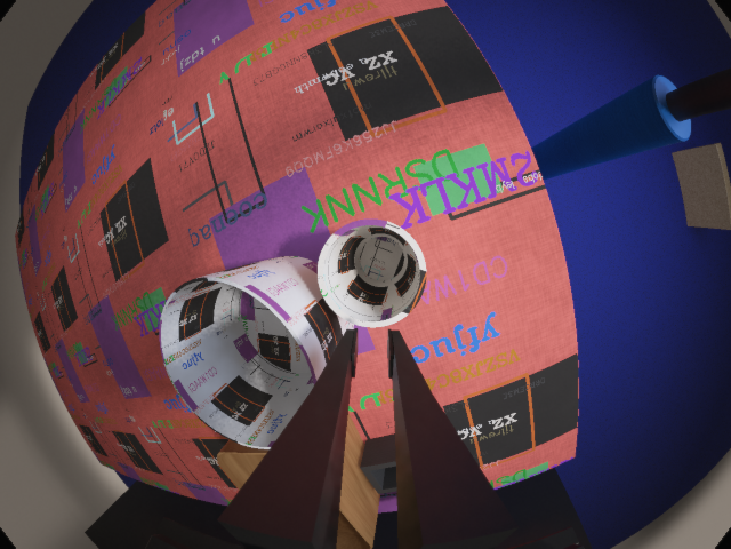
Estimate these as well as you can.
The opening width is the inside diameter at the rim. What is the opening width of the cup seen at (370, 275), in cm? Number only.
5.7

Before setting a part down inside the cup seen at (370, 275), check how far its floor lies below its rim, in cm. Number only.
8.1

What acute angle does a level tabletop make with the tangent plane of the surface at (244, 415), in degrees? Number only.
90

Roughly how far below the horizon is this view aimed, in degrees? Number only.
77

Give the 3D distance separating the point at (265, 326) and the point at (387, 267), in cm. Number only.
13.6

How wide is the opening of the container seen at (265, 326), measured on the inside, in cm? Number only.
12.0

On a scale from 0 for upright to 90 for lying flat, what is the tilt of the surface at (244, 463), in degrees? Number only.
0

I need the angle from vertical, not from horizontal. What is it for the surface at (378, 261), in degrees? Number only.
90

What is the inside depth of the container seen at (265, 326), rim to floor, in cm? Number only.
11.1

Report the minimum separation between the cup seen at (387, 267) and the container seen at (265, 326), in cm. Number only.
1.1

